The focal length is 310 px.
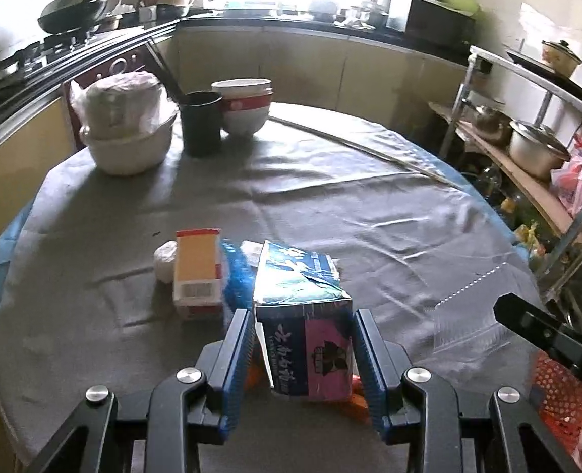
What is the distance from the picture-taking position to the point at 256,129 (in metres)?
0.58

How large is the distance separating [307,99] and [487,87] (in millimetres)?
1053

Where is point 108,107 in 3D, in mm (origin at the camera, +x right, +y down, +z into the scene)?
(-283, -199, 389)

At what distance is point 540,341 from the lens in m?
0.12

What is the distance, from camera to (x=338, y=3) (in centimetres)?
128.1

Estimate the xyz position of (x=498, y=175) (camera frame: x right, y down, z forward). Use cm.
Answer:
(79.4, -23.8, 98.3)

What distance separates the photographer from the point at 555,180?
61.3 cm

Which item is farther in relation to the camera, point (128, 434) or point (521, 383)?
point (521, 383)

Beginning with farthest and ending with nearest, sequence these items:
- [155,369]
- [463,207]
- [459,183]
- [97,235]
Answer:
[459,183]
[463,207]
[97,235]
[155,369]

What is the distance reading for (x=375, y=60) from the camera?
4.490ft

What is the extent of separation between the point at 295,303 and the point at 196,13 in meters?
1.97

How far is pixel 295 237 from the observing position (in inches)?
16.01

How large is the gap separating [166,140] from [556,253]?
883 mm

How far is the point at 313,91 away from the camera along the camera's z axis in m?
1.48

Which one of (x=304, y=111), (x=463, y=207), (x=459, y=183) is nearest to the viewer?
(x=463, y=207)

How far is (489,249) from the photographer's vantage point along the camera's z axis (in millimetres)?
423

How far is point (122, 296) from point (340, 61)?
150.4 cm

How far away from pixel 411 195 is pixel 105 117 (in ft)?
1.72

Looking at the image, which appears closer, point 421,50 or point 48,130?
point 48,130

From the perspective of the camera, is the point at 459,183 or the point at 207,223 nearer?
the point at 207,223

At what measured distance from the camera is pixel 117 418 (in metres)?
0.07

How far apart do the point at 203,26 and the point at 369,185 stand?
133.7cm

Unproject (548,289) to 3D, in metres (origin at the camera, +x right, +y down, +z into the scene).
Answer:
(0.670, 0.137, 0.593)
